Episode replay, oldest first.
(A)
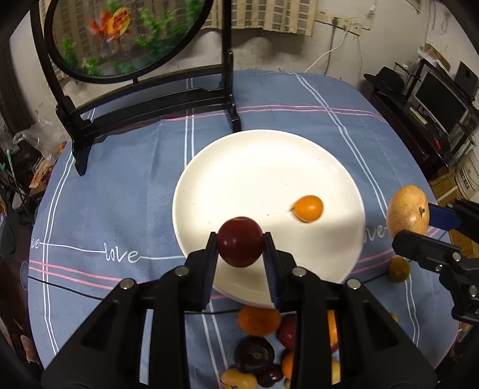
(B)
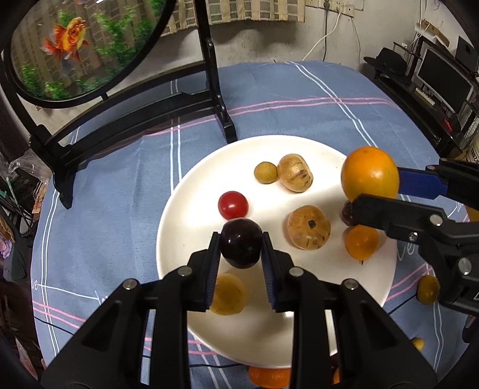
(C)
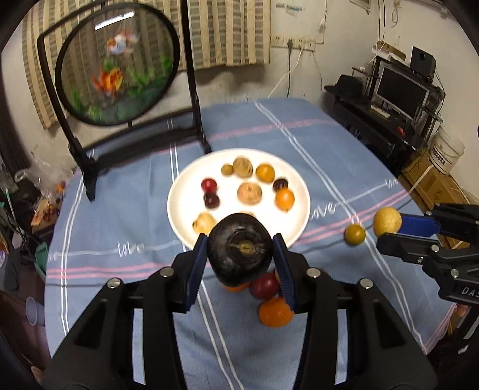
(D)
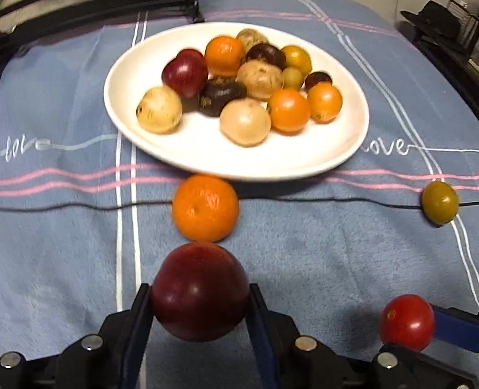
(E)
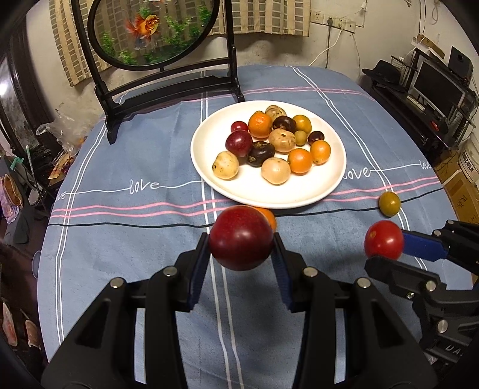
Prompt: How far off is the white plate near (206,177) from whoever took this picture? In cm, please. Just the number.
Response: 24.8

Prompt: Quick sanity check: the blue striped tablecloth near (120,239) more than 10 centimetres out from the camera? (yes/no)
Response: Yes

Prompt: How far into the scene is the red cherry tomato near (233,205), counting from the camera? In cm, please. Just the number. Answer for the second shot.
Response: 18.3

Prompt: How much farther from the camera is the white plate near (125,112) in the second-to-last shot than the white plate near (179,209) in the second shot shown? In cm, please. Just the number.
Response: 3.4

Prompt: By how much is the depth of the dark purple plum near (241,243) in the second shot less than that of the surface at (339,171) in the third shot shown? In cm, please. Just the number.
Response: 28.4

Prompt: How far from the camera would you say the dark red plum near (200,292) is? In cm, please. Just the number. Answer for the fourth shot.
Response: 9.4

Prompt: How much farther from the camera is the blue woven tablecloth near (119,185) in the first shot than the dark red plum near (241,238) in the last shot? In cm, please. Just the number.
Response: 16.2

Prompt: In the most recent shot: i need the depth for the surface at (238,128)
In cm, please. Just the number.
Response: 31.0

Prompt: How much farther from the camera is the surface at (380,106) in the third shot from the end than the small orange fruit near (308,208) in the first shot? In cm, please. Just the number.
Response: 69.9

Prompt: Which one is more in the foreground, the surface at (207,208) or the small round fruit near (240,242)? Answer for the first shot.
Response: small round fruit near (240,242)

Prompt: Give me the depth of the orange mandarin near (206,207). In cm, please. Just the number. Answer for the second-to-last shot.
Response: 17.3

